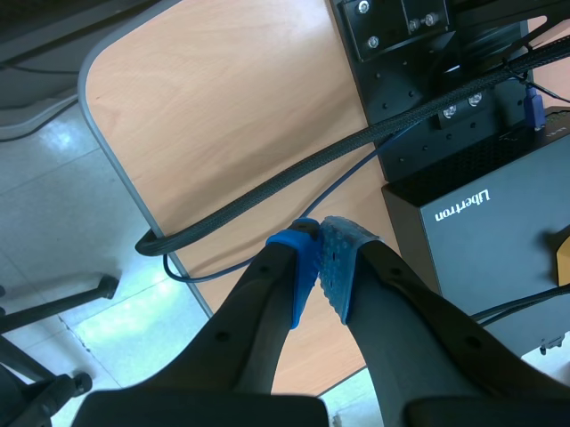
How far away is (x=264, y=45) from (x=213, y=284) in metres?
0.245

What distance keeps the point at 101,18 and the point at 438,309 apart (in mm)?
559

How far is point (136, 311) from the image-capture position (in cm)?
122.1

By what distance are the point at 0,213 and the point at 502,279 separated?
1260 mm

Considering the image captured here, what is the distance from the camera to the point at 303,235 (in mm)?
116

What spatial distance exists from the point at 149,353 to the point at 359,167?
1.225m

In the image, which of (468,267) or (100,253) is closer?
(468,267)

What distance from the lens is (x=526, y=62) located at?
0.836 ft

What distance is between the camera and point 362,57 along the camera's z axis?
1.059ft

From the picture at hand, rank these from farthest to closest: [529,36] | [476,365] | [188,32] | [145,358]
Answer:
1. [145,358]
2. [188,32]
3. [529,36]
4. [476,365]

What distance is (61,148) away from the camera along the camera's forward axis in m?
0.996

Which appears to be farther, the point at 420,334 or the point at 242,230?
the point at 242,230

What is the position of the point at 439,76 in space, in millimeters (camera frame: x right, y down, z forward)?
(153, -145, 351)

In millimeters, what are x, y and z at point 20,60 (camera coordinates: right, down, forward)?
(-365, -217, 472)

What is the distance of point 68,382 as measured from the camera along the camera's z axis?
0.842 metres

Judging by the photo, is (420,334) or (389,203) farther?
(389,203)

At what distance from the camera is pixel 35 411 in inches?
28.25

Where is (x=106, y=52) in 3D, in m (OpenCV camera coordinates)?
(-0.151, -0.140, 0.289)

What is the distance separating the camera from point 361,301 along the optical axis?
0.103 meters

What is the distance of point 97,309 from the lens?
119.0cm

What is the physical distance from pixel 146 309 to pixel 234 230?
1.011 m

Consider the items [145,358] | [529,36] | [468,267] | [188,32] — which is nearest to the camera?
[529,36]

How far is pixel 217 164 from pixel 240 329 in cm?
28.5
